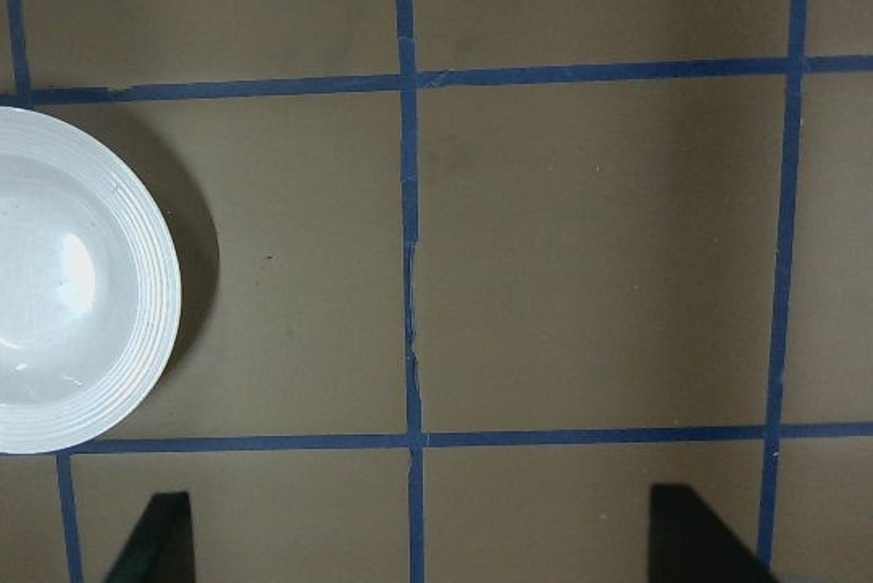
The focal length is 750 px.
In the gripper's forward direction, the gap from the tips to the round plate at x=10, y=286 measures 0.333m.
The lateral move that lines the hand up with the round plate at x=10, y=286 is 0.244m left.
